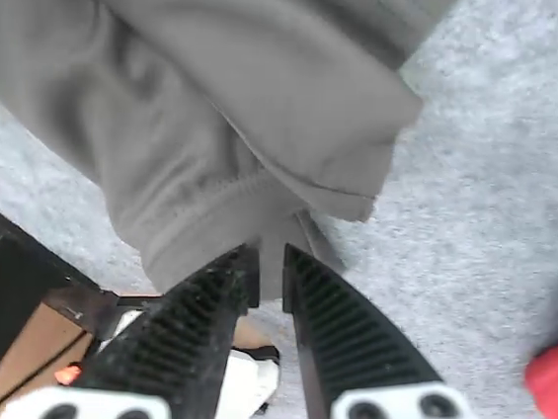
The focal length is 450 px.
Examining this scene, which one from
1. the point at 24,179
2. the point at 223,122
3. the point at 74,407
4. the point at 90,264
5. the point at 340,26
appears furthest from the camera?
the point at 90,264

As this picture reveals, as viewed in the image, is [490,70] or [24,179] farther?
[24,179]

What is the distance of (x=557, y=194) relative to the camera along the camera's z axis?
0.17 meters

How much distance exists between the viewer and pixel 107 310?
257mm

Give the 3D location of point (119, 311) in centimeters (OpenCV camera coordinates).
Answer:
(-9.0, 5.8, 25.7)

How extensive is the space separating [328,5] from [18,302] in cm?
20.4

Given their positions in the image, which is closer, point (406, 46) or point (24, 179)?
point (406, 46)

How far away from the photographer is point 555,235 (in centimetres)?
18.7

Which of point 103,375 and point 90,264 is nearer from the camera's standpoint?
point 103,375

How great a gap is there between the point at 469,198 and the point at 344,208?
1.97 inches

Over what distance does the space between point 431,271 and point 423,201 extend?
4.3 centimetres

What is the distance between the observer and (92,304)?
25.3 cm

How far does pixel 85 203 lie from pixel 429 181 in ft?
0.50

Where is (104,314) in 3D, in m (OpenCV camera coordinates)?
(-0.099, 0.060, 0.258)

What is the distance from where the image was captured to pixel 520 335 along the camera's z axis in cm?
23.2

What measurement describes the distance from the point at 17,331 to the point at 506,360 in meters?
0.26

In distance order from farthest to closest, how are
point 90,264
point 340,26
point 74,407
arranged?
point 90,264
point 340,26
point 74,407

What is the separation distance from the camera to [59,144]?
0.18 m

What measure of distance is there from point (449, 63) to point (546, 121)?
0.136 ft

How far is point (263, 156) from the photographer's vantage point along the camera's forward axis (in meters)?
0.17

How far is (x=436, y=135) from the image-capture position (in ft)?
0.54

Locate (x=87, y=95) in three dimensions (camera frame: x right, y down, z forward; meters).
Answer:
(-0.072, -0.043, 0.169)

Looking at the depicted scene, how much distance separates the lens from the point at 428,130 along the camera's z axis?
163mm
